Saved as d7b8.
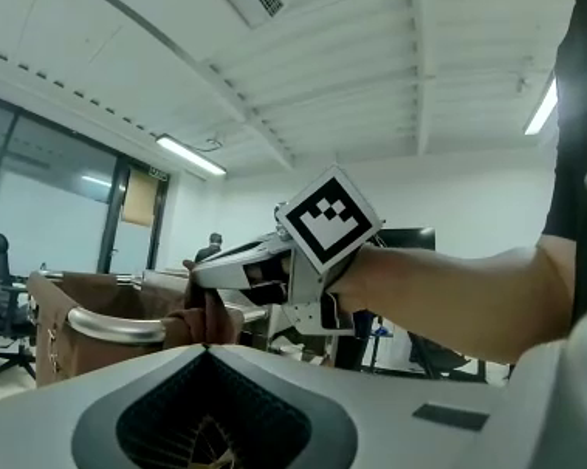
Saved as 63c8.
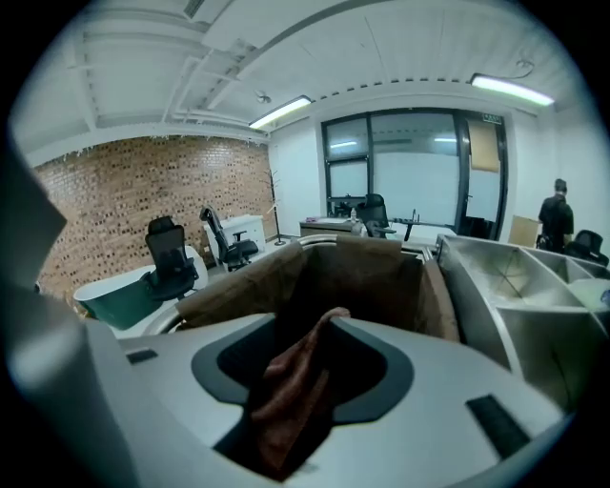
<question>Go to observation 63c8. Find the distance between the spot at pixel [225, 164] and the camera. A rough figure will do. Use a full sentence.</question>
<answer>The camera sees the spot at pixel [225, 164] at a depth of 2.5 m.</answer>
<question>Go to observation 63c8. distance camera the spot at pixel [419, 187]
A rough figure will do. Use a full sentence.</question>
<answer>The spot at pixel [419, 187] has a depth from the camera of 2.1 m.</answer>
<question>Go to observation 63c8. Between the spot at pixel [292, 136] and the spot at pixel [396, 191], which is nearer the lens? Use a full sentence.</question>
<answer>Comparing how far the spot at pixel [396, 191] and the spot at pixel [292, 136] are from the camera, the nearer is the spot at pixel [396, 191].</answer>
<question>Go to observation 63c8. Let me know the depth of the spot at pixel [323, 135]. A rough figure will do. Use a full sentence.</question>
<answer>The spot at pixel [323, 135] lies at roughly 2.6 m from the camera.</answer>
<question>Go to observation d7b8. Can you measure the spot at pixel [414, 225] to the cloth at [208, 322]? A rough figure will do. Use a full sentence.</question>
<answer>In the real scene, the spot at pixel [414, 225] and the cloth at [208, 322] are separated by 3.5 m, point to point.</answer>
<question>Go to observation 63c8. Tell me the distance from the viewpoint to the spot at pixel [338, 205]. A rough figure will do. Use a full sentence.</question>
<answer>The estimated depth of the spot at pixel [338, 205] from the camera is 3.0 m.</answer>
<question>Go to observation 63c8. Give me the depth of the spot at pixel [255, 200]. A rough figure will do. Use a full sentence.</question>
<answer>Looking through the camera, the spot at pixel [255, 200] is about 3.2 m away.</answer>
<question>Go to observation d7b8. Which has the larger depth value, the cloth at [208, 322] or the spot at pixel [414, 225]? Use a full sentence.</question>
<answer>From the camera's viewpoint, the farther of the cloth at [208, 322] and the spot at pixel [414, 225] is the spot at pixel [414, 225].</answer>
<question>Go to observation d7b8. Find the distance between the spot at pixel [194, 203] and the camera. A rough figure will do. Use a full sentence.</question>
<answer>The spot at pixel [194, 203] sits 3.9 m from the camera.</answer>
